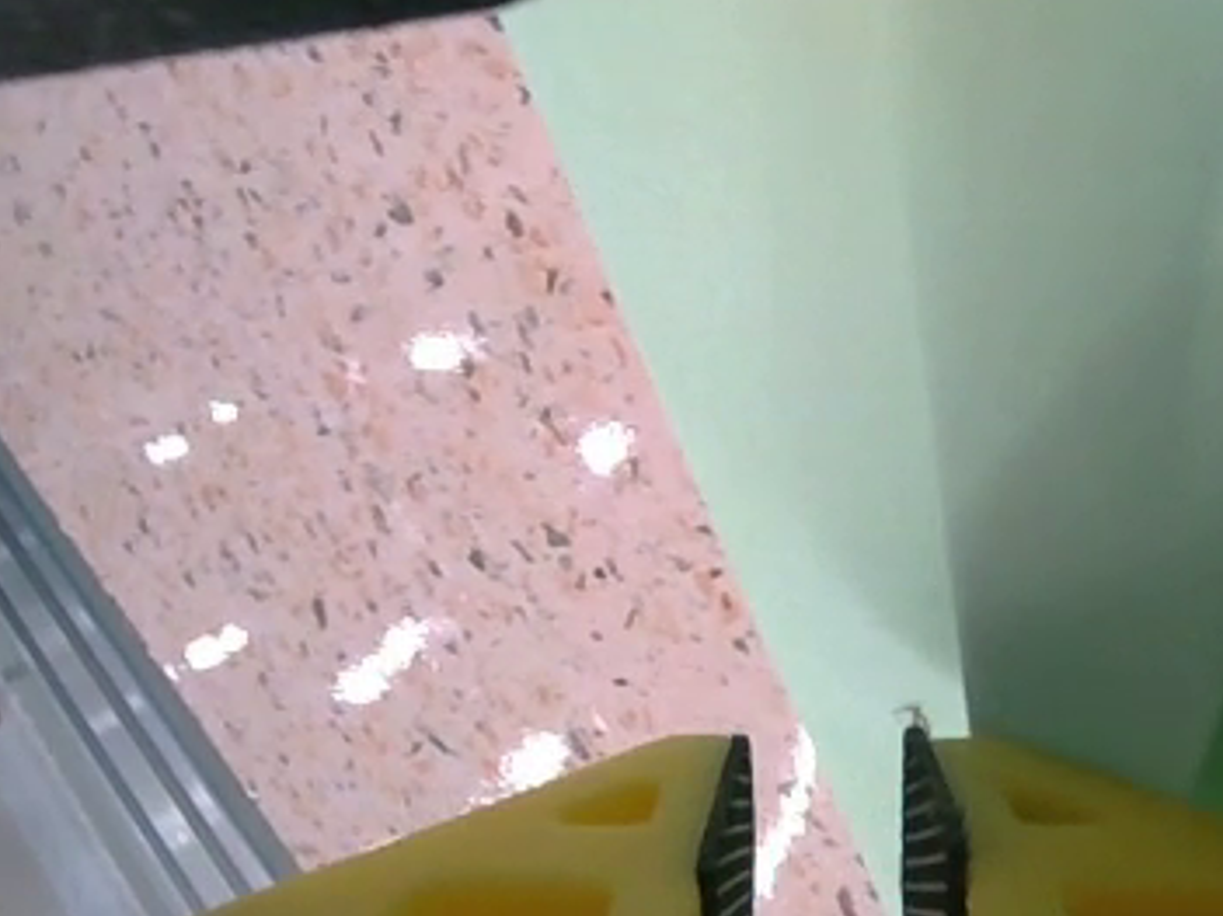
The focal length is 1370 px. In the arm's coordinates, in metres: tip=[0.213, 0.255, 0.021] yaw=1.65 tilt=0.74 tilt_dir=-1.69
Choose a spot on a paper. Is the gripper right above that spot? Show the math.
Paper: at (1008, 175)
Going straight down, the gripper lands at: (968, 698)
Gap right in the picture ≈ 0.002 m
Gap up in the picture ≈ 0.041 m
Picture right, in the arm's axes = (cos(yaw), sin(yaw)) = (cos(1.65), sin(1.65)) = (-0.079, 0.997)
Picture up, in the arm's axes = (-sin(yaw), cos(yaw)) = (-0.997, -0.079)
Move = gap right × picture right + gap up × picture up = 0.002 × (-0.079, 0.997) + 0.041 × (-0.997, -0.079) = (-0.041, -0.001) m
New position = tip + move = (0.213, 0.255) + (-0.041, -0.001) = (0.172, 0.254) m
Distance to move = √((-0.041)² + (-0.001)²) = 0.041 m
Lined up (within 0.02 m)? 0.041 ≥ 0.02, so no
